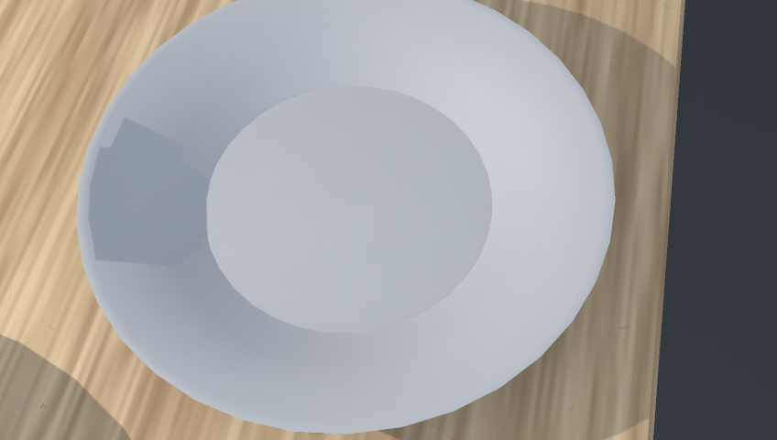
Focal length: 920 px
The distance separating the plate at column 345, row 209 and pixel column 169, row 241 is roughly 5.9 centimetres.
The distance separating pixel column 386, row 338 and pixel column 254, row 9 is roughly 13.5 centimetres.
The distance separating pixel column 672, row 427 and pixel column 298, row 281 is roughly 85.2 centimetres.
